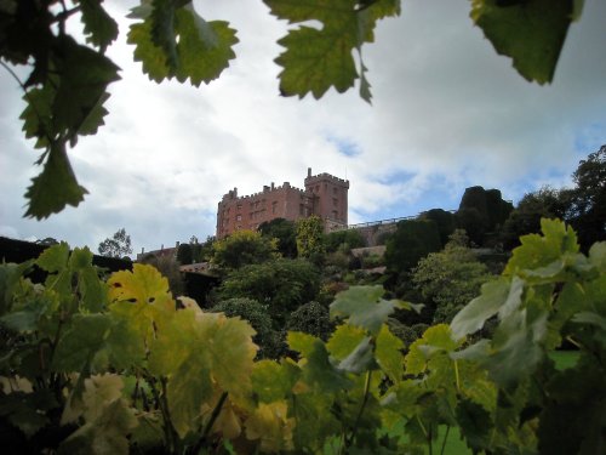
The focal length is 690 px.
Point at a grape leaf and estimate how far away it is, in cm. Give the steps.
Position in the image: (203, 362)
Edge pixels: (171, 416), (230, 318)
Span in the image = √((230 − 171)² + (416 − 318)²) = 114 px
True span ≈ 16.4 cm
Depth = focal length × true span / span in the image = 690 × 16.4 / 114 = 99.3 cm
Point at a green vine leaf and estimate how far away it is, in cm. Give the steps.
Position in the image: (53, 186)
Edge pixels: (41, 219), (64, 144)
Span in the image = √((64 − 41)² + (219 − 144)²) = 78 px
True span ≈ 9.2 cm
Depth = focal length × true span / span in the image = 690 × 9.2 / 78 = 81.4 cm
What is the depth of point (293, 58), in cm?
83.6
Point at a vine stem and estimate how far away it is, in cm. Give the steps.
Position in the image: (361, 407)
Edge pixels: (348, 444), (371, 371)
Span in the image = √((371 − 348)² + (444 − 371)²) = 77 px
True span ≈ 11.2 cm
Depth = focal length × true span / span in the image = 690 × 11.2 / 77 = 100.4 cm
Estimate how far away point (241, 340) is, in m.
0.987
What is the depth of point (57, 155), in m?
0.800
